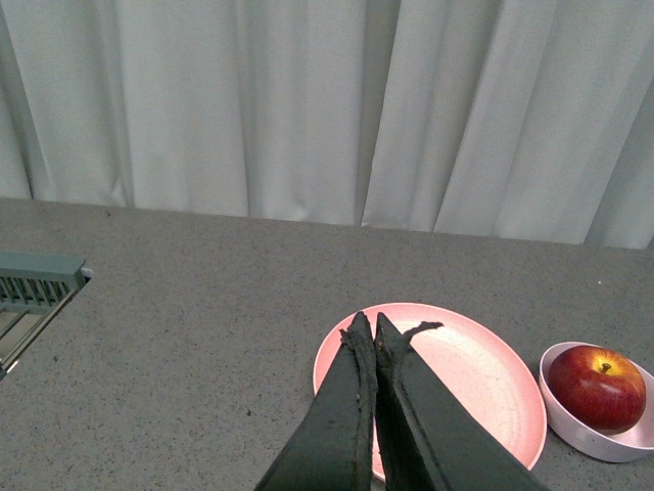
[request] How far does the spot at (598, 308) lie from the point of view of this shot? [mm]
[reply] 571 millimeters
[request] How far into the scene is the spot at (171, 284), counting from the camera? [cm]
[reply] 55.5 centimeters
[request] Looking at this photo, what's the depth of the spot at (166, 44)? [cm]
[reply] 57.4 centimeters
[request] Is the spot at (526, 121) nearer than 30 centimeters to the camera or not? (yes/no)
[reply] no
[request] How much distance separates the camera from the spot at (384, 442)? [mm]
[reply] 86 millimeters
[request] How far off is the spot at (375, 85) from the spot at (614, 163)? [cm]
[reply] 39.1 centimeters
